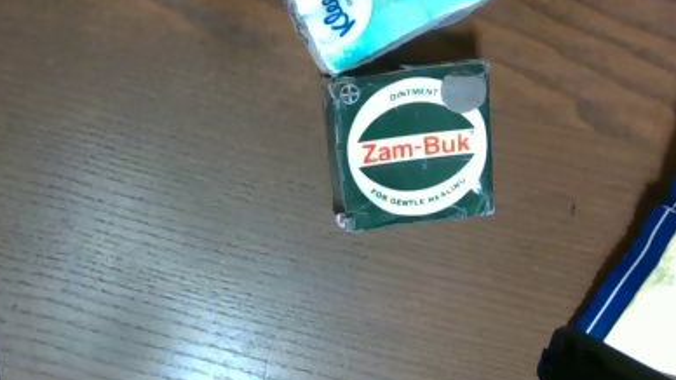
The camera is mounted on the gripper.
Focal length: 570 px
**Question:** Any idea how wide the green Zam-Buk box is?
**Answer:** Somewhere near 6.3 cm.

**Question:** The green Zam-Buk box — depth?
**Answer:** The camera is 22.2 cm from the green Zam-Buk box.

